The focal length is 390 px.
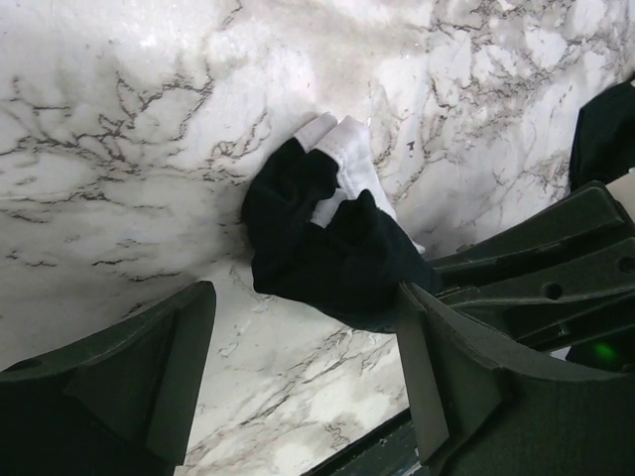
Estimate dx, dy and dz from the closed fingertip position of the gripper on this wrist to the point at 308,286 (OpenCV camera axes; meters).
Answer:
(0.002, -0.002, 0.004)

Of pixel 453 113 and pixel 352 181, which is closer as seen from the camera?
pixel 352 181

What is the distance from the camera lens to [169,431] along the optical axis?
0.104 m

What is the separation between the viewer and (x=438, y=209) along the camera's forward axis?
254 mm

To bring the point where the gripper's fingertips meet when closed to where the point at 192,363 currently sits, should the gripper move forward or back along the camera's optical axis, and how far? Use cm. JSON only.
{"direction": "back", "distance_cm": 2.6}

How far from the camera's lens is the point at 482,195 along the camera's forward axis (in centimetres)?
29.1

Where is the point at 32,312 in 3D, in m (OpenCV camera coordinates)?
(-0.088, 0.021, 0.117)

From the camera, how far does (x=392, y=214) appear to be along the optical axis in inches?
8.28

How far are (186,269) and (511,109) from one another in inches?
9.95

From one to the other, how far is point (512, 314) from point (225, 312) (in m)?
0.144

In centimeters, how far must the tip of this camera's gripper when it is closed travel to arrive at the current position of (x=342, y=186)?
4.8

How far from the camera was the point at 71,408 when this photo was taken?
64mm

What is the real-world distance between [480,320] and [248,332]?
11.8cm

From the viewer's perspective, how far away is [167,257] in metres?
0.140

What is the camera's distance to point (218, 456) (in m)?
0.192

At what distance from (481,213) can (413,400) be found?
21.3 cm

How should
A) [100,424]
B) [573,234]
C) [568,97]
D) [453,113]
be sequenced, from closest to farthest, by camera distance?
1. [100,424]
2. [573,234]
3. [453,113]
4. [568,97]

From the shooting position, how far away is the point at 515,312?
0.199m

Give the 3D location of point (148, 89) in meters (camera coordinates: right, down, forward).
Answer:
(-0.053, -0.047, 0.118)

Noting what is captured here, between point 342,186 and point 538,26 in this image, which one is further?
point 538,26

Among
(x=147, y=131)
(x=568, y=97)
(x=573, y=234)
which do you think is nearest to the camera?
(x=147, y=131)

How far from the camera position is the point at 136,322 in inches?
3.91

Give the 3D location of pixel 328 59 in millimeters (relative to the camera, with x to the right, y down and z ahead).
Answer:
(3, -75, 160)

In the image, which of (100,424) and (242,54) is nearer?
(100,424)

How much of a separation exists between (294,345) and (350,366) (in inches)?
2.30

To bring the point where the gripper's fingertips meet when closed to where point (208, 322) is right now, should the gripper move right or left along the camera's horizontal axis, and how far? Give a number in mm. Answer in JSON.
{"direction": "left", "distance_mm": 34}

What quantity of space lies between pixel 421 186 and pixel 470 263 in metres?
0.057
